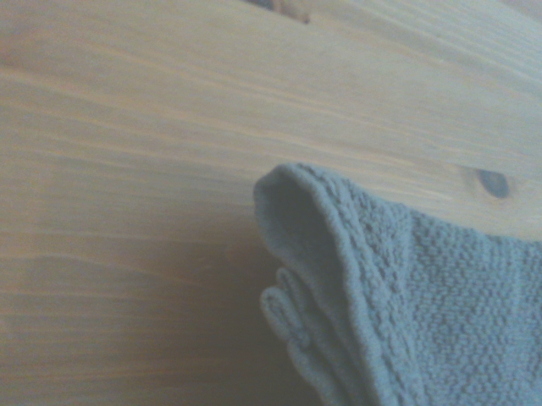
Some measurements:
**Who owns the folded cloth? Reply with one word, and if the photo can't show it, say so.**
Unknown

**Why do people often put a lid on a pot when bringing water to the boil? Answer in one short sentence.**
The lid keeps heat in, so the water boils sooner.

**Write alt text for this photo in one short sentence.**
A folded, textured grey-blue cloth lies on a pale wooden surface.

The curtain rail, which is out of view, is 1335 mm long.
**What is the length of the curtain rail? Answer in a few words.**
1335 mm

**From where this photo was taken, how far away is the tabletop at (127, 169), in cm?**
~16.3 cm.

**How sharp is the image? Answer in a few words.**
Soft and slightly blurry.

